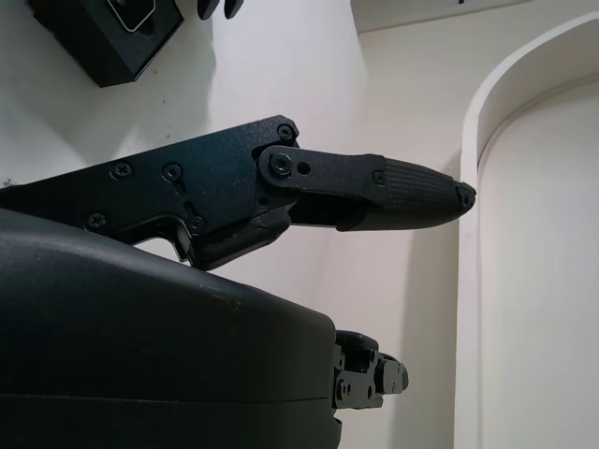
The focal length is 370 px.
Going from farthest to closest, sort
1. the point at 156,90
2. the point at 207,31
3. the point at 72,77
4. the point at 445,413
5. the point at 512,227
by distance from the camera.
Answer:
the point at 512,227 → the point at 445,413 → the point at 207,31 → the point at 156,90 → the point at 72,77

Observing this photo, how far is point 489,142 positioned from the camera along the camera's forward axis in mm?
1033

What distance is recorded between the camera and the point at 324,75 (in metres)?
0.698

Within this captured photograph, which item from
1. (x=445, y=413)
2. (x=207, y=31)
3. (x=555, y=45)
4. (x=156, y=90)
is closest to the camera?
(x=156, y=90)

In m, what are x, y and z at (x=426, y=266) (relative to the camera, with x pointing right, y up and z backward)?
(0.302, -0.103, -0.931)

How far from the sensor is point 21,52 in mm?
229

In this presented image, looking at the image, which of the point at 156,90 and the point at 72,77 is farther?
the point at 156,90

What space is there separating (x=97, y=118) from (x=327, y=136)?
49.8 centimetres

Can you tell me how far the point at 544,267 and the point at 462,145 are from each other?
32.3 cm

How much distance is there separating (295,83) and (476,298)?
492 millimetres

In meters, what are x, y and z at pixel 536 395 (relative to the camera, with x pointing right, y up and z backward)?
(0.418, -0.309, -0.662)

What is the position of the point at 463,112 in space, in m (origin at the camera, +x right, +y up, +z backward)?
(0.489, 0.352, -1.143)

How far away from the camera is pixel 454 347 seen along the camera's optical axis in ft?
2.634

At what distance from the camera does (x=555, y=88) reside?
107.7 cm

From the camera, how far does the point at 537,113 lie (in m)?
1.053

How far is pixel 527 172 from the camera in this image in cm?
94.8

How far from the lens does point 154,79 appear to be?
32.6cm

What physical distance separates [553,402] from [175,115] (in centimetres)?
76.4

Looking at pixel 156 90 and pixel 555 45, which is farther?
pixel 555 45

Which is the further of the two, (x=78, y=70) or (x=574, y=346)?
(x=574, y=346)

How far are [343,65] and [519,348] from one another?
68.7 cm

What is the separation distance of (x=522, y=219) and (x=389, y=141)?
0.461 m

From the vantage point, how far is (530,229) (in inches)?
33.53
